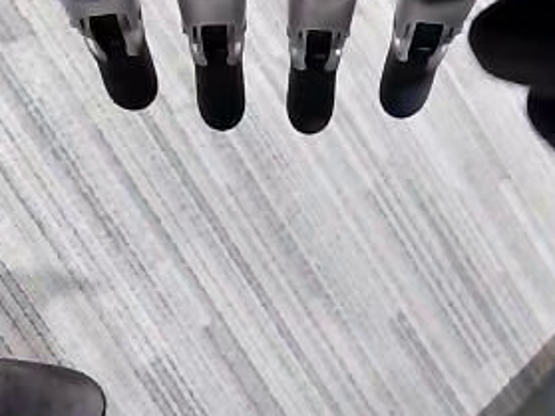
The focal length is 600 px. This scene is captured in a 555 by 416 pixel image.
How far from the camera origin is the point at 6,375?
439mm

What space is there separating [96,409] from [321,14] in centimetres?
44.7

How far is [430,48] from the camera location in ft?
0.490

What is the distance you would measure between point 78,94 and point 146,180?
0.101 meters

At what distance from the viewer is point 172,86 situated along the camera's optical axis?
2.057 feet

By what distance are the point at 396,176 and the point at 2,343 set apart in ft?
1.465

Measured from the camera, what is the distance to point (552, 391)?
25.55 inches

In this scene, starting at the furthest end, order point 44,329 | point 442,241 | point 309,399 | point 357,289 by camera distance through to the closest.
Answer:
point 442,241 > point 357,289 > point 309,399 > point 44,329

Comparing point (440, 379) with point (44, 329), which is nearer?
point (44, 329)

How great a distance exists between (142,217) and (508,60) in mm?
527

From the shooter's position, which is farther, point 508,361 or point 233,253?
point 508,361

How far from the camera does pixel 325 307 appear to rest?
0.623m

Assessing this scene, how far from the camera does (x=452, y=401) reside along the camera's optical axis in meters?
0.651

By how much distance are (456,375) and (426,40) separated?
1.933ft

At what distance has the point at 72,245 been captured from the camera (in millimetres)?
546

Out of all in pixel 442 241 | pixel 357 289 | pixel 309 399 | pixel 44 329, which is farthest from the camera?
pixel 442 241

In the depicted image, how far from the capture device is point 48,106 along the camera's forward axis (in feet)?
1.883

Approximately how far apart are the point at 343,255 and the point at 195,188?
0.173m

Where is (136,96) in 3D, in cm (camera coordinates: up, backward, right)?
(3.1, -17.4, -3.9)

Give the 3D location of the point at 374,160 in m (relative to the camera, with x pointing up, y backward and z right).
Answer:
(0.054, -0.700, 0.113)

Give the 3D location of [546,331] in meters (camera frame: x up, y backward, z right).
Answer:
(-0.153, -0.733, 0.333)

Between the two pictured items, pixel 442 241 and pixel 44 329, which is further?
pixel 442 241

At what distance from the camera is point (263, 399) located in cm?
56.8
